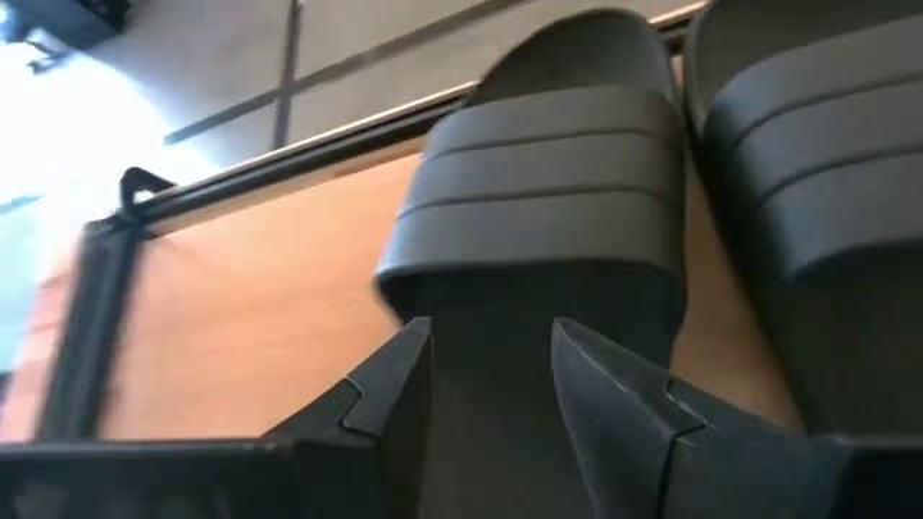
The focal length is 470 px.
fingertip move to the black slide at (537, 235): Right 0 inches, up 1 inch, forward 1 inch.
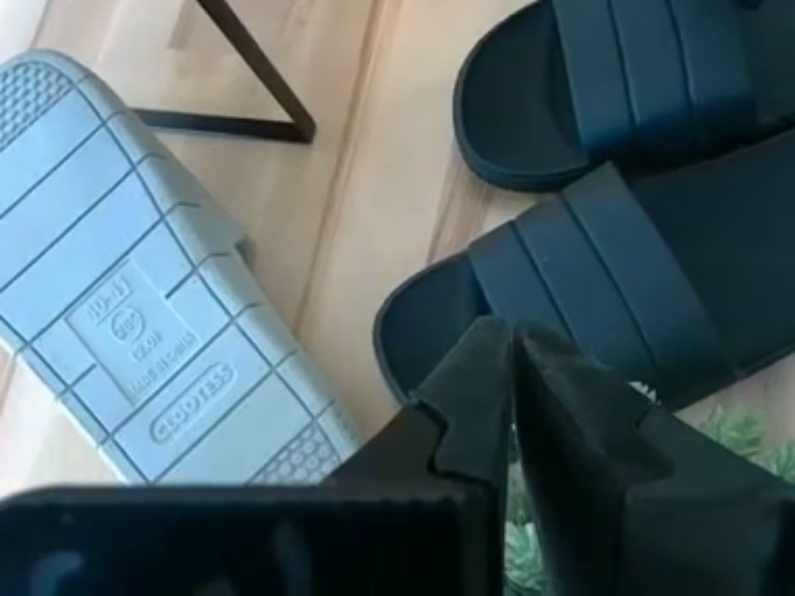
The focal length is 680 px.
fingertip move to the black slide at (642, 73): Right 3 inches, up 1 inch, forward 7 inches.
